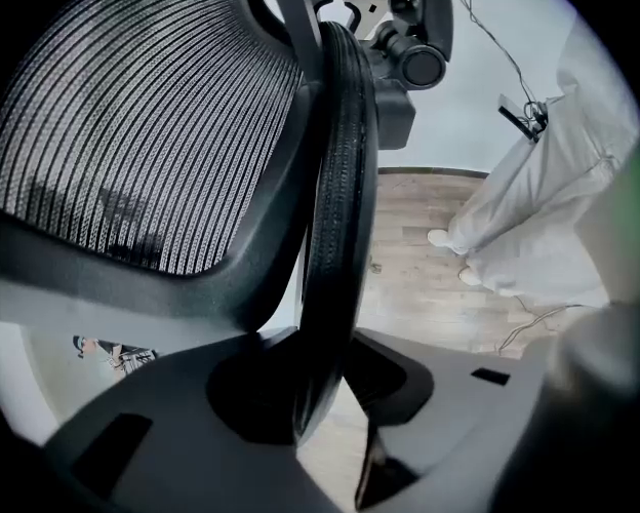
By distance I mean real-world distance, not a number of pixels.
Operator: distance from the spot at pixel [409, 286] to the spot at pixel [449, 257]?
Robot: About 11.8 inches, straight-line.
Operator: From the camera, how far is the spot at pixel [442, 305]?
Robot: Close to 28.8 inches.
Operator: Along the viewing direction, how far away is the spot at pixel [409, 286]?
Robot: The spot at pixel [409, 286] sits about 32.2 inches away.
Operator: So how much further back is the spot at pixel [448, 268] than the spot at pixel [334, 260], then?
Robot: 26.3 inches farther.
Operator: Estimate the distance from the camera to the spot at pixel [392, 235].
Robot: Approximately 34.9 inches.
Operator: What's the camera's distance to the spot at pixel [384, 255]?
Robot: Close to 35.2 inches.
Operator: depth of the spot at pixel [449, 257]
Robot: I'd estimate 29.5 inches.
